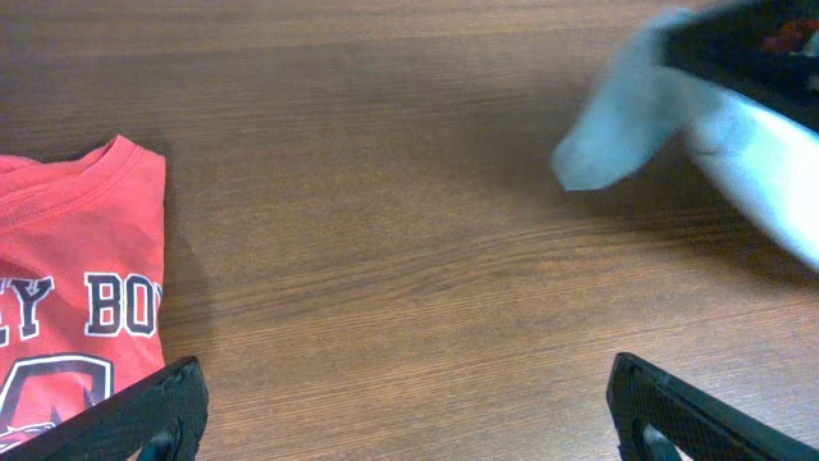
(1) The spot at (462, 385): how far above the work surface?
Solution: About 0.0 centimetres.
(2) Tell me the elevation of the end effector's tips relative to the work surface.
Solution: About 23.0 centimetres.
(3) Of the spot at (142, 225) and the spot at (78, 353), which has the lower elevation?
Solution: The spot at (142, 225).
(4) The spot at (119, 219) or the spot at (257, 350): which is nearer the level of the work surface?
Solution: The spot at (257, 350).
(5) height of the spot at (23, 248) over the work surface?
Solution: About 4.9 centimetres.
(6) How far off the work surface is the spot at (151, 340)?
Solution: About 4.0 centimetres.
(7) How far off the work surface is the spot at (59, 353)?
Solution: About 6.0 centimetres.
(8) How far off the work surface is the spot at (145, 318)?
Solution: About 4.1 centimetres.
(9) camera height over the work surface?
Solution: About 33.1 centimetres.
